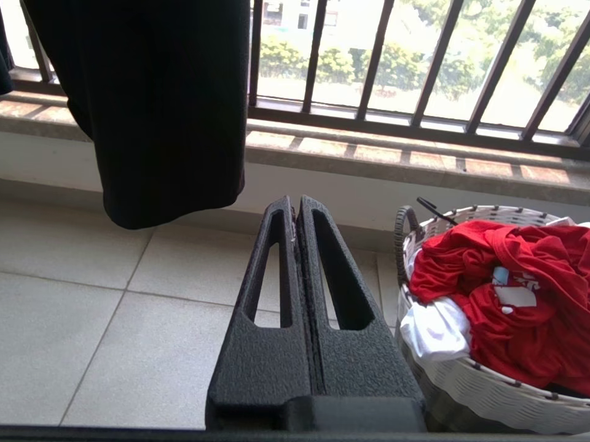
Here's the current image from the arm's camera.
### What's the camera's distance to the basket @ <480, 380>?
roughly 19.9 inches

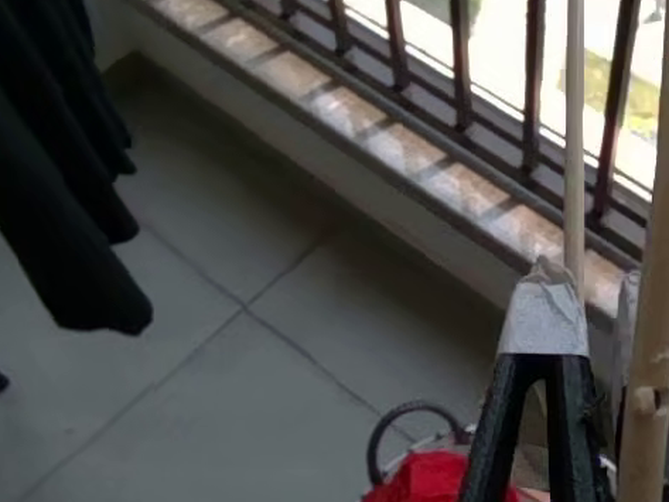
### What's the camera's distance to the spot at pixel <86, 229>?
roughly 37.6 inches

